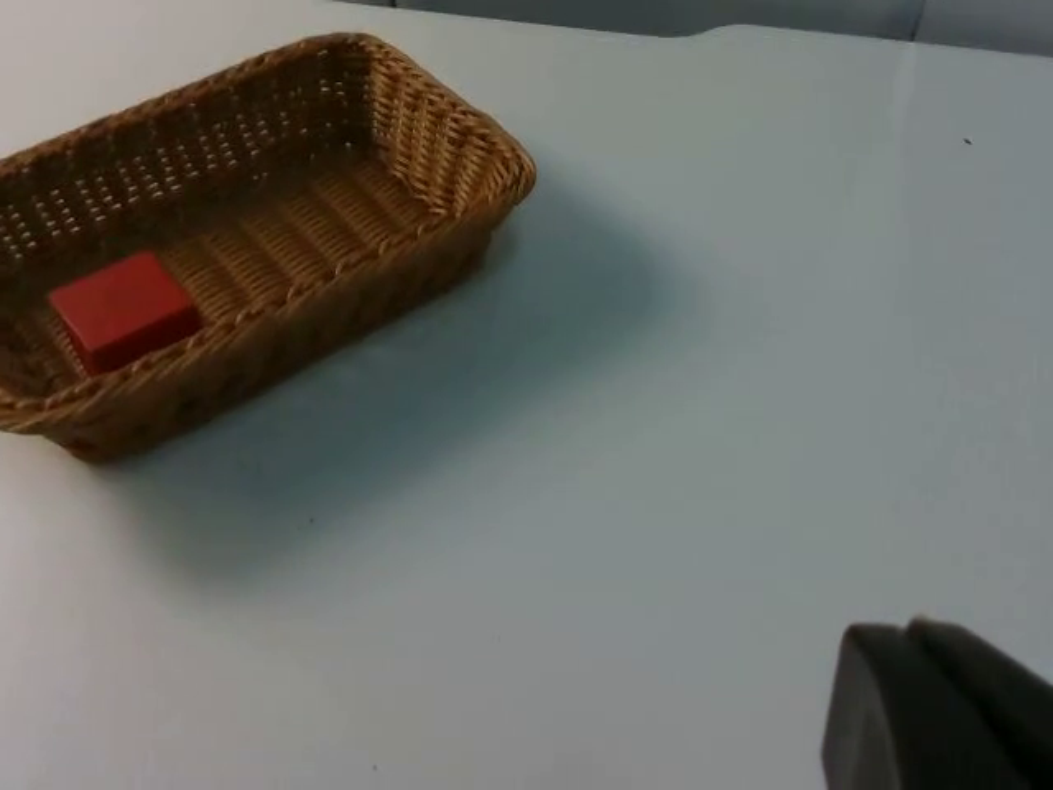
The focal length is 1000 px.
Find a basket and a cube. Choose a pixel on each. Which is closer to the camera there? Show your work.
Basket: pixel (316, 188), depth ≈ 60.5 cm
Cube: pixel (125, 311), depth ≈ 47.1 cm
Depths: 47.1 < 60.5
Closer to the camera: cube
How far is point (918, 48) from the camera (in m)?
0.713
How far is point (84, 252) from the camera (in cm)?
56.3
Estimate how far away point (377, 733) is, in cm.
39.3
